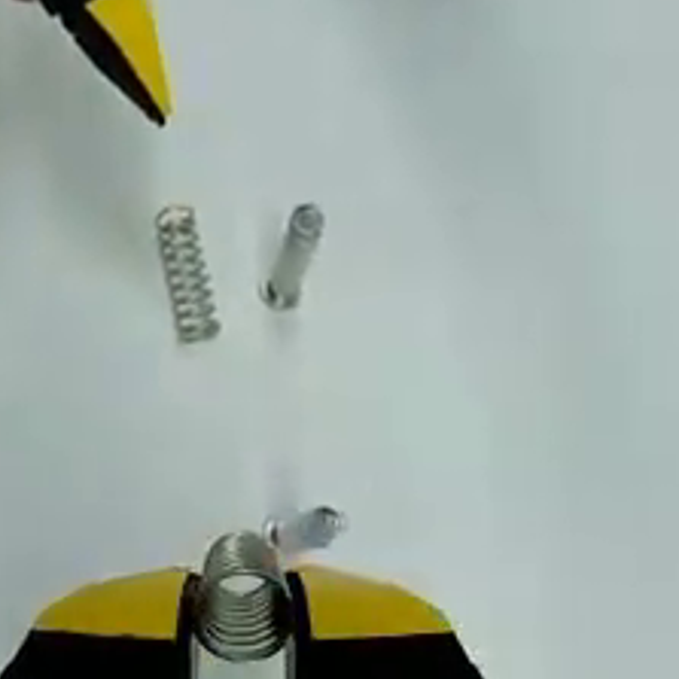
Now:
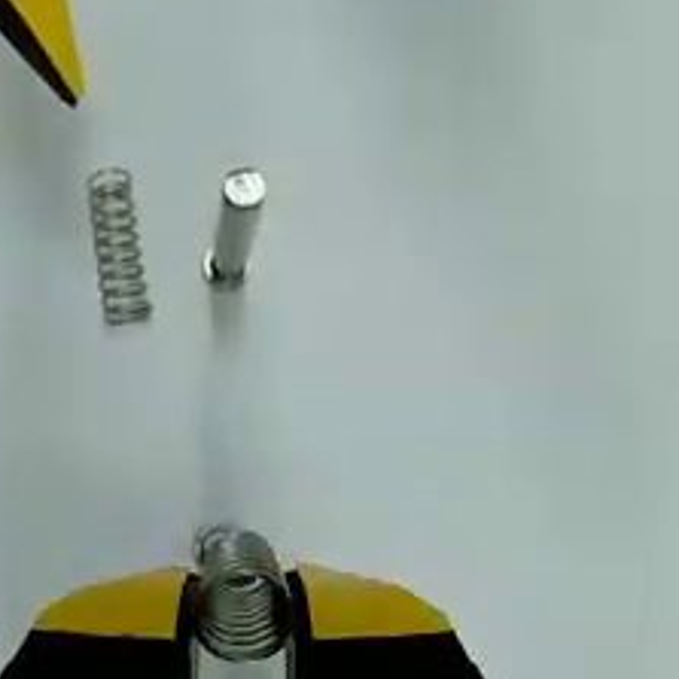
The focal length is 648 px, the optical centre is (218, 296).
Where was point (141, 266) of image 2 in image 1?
[208, 290]
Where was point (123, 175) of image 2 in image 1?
[186, 211]
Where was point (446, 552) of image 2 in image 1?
[478, 532]
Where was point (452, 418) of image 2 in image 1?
[478, 416]
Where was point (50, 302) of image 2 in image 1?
[124, 320]
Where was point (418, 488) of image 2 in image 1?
[453, 477]
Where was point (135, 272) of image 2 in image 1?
[203, 295]
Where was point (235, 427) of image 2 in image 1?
[294, 427]
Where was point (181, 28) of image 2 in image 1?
[226, 74]
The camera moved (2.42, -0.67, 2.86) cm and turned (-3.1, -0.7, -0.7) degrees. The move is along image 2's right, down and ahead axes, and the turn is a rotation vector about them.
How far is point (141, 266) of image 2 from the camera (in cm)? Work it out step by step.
Same point in image 1: (208, 290)
Lens distortion: small
With the camera's turn undone = (208, 290) rotated by (3.1, 0.7, 0.7) degrees = (216, 255)
Parallax in x = 216 - 141 = 75 px
Pixels from centre = 216 - 218 = -2 px
Depth = (focal length · move right - pixels from centre · move ahead) / parallax = (648 · 2.42 - (-2) · 2.86) / 75 = (1568.16 - (-5.72)) / 75 = 1573.88 / 75 = 21.0 cm
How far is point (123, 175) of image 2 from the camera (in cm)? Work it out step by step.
Same point in image 1: (186, 211)
Lens distortion: small
With the camera's turn undone = (186, 211) rotated by (3.1, 0.7, 0.7) degrees = (195, 175)
Parallax in x = 195 - 123 = 72 px
Pixels from centre = 195 - 218 = -23 px
Depth = (focal length · move right - pixels from centre · move ahead) / parallax = (648 · 2.42 - (-23) · 2.86) / 72 = (1568.16 - (-65.78)) / 72 = 1633.94 / 72 = 22.7 cm
